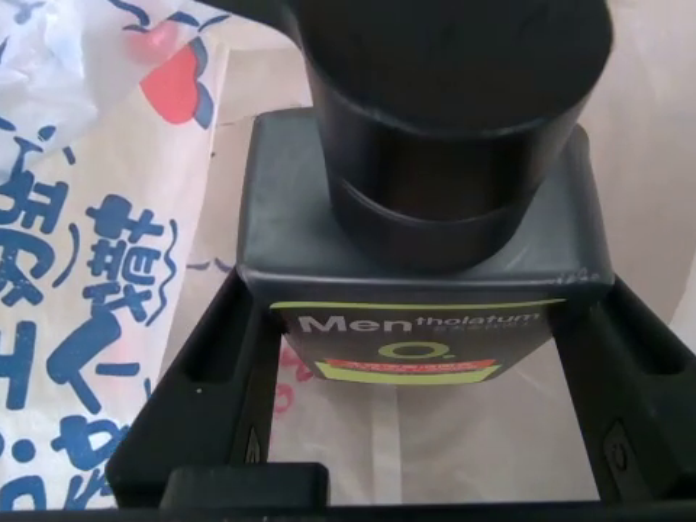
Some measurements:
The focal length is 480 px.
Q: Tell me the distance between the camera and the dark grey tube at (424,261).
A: around 7.2 cm
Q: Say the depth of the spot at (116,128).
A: around 13.7 cm
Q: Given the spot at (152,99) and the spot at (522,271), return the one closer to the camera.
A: the spot at (522,271)
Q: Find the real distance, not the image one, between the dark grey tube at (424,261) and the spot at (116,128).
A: around 10.9 cm
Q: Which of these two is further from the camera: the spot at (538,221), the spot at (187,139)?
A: the spot at (187,139)
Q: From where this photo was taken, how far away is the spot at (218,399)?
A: around 7.7 cm
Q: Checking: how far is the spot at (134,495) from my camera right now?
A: around 6.6 cm
